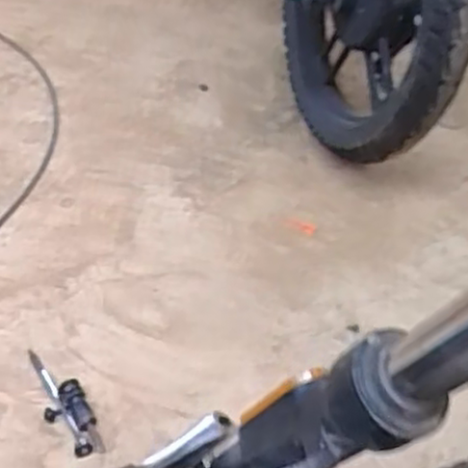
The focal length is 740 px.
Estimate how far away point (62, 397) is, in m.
0.71
